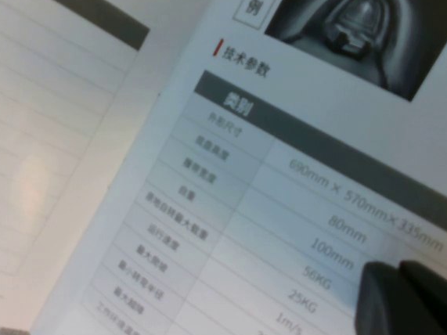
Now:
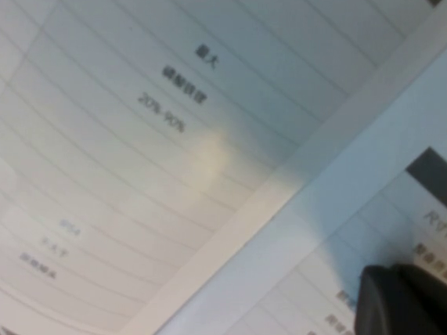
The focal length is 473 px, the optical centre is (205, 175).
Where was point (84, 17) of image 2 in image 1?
out of view
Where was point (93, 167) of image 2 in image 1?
out of view
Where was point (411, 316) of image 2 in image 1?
on the gripper
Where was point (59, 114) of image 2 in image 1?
out of view
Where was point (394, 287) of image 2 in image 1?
on the gripper
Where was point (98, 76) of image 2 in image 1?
out of view
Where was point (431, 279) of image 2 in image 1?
on the gripper
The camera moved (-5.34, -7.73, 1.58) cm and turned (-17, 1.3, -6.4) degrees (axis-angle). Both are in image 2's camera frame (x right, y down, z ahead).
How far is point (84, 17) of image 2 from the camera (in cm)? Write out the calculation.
Match in image 1: out of view, so can't triangulate
Estimated depth ~ 11.2 cm
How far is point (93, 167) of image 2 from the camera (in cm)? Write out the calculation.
Match in image 1: out of view, so can't triangulate
Estimated depth ~ 12.4 cm
